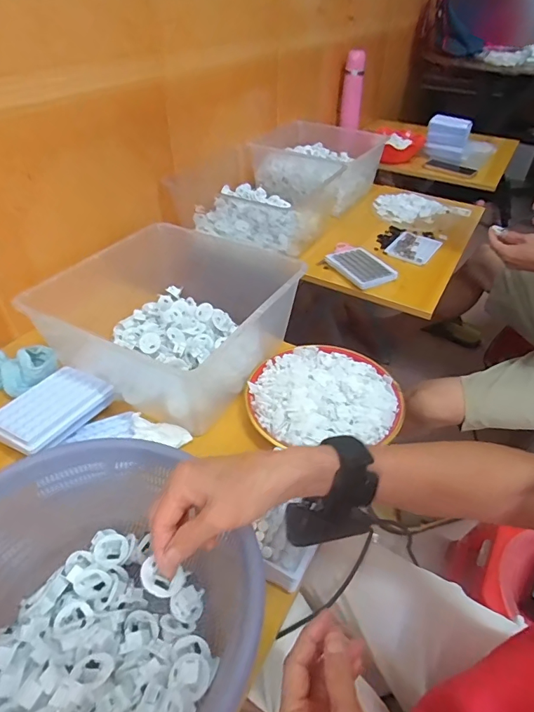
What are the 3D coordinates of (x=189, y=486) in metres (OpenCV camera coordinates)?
(-0.056, 0.095, 0.311)

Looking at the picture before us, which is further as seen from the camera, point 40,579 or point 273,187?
point 273,187

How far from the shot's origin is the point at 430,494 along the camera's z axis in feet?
1.07

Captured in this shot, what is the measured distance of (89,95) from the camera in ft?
2.23

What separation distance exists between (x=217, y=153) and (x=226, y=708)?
1189mm

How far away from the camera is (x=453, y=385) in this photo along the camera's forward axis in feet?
2.72

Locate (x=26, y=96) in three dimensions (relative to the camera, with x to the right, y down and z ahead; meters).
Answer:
(-0.339, -0.366, 0.635)

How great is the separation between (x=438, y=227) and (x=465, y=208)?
5.96 inches

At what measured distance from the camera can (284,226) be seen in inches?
38.51

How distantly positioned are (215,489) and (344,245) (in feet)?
2.53

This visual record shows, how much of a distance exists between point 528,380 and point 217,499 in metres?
0.77

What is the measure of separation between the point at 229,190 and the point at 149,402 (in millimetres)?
638

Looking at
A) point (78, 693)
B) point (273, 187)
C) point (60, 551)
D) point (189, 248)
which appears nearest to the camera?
point (78, 693)

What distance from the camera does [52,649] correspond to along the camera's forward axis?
35.5 centimetres

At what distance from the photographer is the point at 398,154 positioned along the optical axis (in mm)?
1349

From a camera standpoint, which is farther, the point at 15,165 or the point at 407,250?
the point at 407,250

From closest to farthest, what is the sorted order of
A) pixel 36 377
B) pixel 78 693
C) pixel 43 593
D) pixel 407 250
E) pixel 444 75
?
pixel 78 693
pixel 43 593
pixel 36 377
pixel 407 250
pixel 444 75

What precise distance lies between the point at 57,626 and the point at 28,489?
12.5 centimetres

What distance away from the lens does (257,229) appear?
96.5 cm

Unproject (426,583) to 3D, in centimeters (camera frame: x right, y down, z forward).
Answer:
(17.7, 25.4, 46.1)

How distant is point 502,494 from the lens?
318mm

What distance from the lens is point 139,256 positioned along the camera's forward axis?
741mm

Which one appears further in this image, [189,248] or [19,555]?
[189,248]
